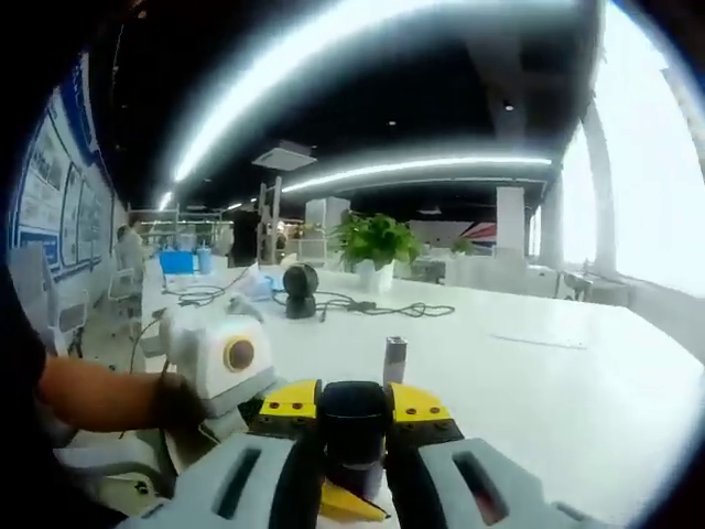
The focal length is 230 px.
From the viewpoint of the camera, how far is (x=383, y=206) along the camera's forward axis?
5730 mm

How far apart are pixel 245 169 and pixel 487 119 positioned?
14.716 ft

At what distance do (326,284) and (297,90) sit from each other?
2448 millimetres

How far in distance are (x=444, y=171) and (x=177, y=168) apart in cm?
549.4

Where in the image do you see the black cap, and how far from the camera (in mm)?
(353, 424), 81 mm

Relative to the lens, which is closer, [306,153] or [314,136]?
[314,136]

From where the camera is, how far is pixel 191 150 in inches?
110.47

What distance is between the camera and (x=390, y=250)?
89.1cm

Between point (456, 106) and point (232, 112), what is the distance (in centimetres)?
286.4

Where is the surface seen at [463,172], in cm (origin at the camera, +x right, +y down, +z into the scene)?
(205.4, -203.9, 417.7)

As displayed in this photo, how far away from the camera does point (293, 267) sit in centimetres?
58.8

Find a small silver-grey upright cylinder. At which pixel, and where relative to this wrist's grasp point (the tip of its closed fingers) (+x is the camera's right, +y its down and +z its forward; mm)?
(393, 359), offset (26, 53, 143)

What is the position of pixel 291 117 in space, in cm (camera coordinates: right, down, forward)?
(-99.7, -212.9, 259.0)

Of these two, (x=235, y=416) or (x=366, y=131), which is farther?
(x=366, y=131)

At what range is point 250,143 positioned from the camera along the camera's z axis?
3.15 meters

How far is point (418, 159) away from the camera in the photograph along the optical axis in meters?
3.86

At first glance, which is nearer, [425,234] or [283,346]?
[283,346]

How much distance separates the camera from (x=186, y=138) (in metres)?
2.41

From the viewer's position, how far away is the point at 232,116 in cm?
223.6
